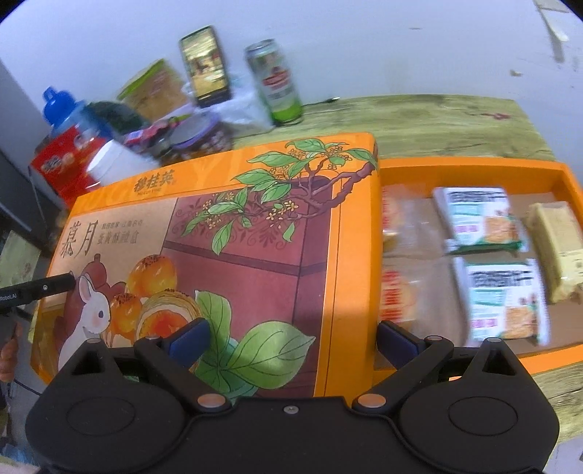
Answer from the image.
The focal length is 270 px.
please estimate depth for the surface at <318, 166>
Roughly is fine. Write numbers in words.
six inches

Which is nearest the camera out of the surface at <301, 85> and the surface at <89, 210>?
the surface at <89, 210>

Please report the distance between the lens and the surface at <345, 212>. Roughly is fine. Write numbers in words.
five inches

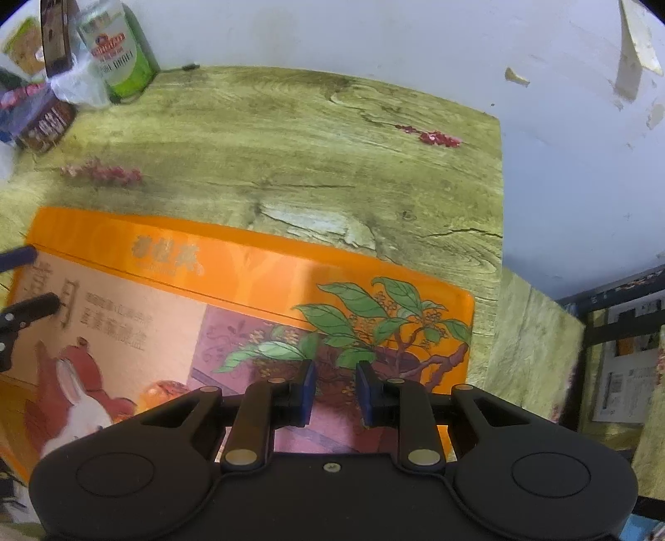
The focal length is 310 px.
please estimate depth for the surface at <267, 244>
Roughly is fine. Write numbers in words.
seven inches

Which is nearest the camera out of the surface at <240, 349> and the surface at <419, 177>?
the surface at <240, 349>

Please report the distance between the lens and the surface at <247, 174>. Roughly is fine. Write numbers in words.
ten inches

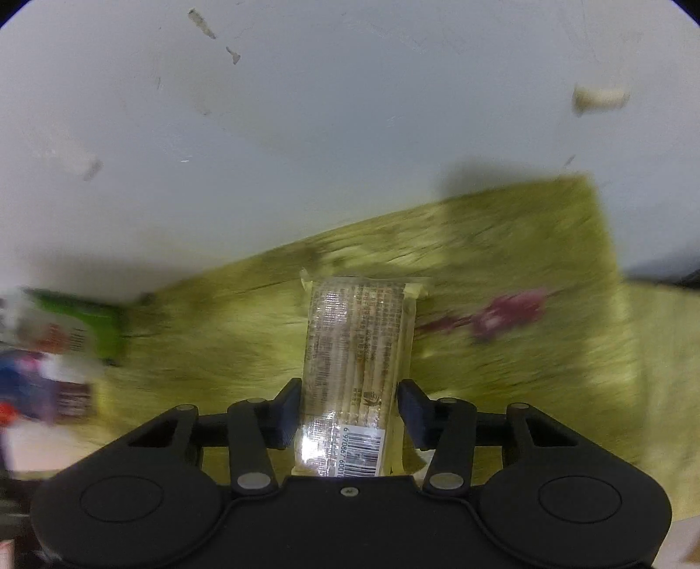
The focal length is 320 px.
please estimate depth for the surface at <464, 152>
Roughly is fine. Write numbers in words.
six inches

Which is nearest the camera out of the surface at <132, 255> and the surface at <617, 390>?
the surface at <617, 390>

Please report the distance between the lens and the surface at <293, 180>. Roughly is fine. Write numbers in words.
six inches

